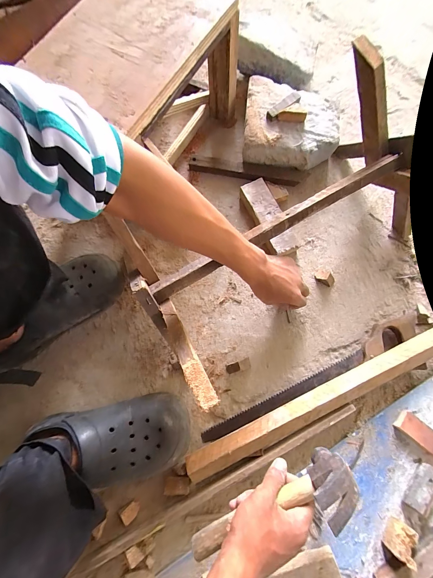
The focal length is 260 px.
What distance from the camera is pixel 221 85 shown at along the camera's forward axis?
1.846 feet

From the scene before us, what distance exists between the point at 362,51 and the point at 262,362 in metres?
0.535

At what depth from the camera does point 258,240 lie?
42.7 cm

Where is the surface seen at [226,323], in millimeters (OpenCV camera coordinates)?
(19, 67, 499)

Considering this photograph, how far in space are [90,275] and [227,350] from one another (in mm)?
279

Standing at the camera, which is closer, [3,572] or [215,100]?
[3,572]

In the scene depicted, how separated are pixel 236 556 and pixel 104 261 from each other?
1.445 ft

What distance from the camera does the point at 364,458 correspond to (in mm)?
427

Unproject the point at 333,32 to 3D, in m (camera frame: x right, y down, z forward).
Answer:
(0.331, -0.729, 0.735)

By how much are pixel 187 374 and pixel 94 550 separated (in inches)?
14.13

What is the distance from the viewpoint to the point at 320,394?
43.0cm

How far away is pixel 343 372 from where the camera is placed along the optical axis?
452 mm

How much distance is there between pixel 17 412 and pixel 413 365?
26.95 inches

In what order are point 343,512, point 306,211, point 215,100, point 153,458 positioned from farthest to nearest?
point 215,100, point 306,211, point 153,458, point 343,512

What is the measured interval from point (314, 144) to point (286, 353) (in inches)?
16.90

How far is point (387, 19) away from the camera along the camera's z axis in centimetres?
75.8

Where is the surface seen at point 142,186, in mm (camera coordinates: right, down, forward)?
(-69, -94, 239)

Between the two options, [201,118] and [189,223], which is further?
[201,118]

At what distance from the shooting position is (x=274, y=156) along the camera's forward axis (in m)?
0.551

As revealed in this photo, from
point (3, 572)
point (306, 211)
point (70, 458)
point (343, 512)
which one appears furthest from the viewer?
point (306, 211)

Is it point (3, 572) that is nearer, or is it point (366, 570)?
point (3, 572)

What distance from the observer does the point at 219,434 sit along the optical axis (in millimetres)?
437

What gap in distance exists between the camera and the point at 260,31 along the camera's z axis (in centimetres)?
59.2
